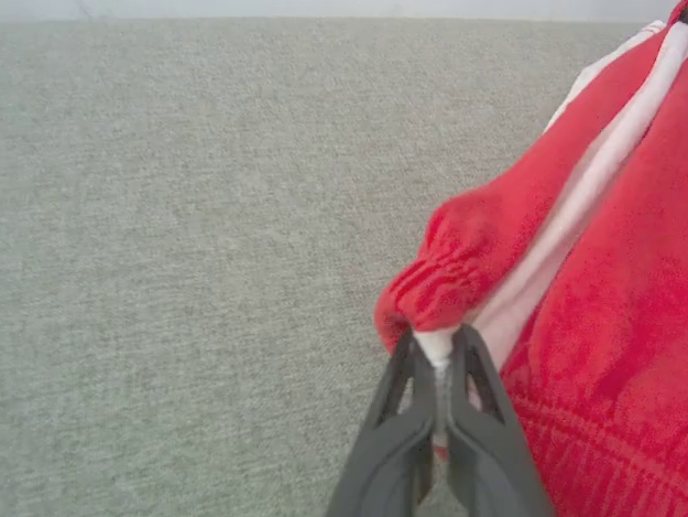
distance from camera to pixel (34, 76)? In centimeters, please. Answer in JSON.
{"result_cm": 24.0}

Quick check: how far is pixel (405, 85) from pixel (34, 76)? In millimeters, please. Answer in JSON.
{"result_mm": 147}

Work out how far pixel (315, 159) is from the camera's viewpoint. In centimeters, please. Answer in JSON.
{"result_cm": 20.0}

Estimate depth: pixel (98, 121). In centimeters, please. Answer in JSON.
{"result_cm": 21.6}

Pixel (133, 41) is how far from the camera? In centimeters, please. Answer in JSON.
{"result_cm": 26.4}

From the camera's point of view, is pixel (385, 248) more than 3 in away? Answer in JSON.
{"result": true}

